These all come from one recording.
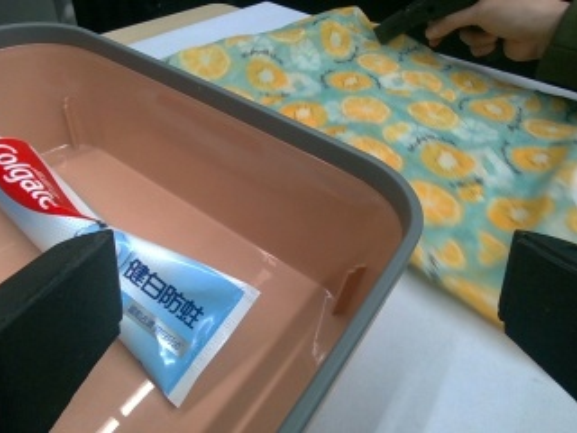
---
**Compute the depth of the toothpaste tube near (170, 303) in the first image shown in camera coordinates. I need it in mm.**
177 mm

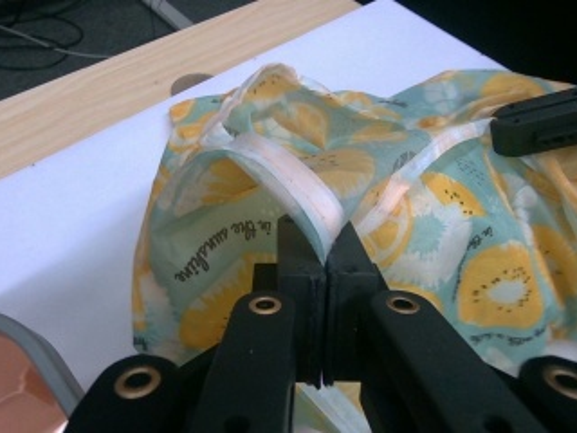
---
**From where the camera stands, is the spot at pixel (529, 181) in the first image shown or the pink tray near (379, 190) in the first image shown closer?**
the pink tray near (379, 190) in the first image shown

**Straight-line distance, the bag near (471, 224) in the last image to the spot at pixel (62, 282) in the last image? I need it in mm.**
216 mm

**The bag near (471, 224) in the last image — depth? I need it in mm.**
174 mm

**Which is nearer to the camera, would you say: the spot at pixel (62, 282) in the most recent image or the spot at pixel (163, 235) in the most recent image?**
the spot at pixel (163, 235) in the most recent image

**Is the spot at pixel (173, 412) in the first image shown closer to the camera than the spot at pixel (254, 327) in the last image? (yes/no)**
no

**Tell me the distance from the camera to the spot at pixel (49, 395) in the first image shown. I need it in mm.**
64 mm

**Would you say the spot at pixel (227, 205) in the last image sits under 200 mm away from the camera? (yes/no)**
yes

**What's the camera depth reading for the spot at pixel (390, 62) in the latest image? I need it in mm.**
372 mm

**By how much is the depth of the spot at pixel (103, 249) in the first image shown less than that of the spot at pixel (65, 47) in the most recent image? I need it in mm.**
1316 mm

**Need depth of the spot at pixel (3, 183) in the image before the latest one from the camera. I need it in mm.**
205 mm

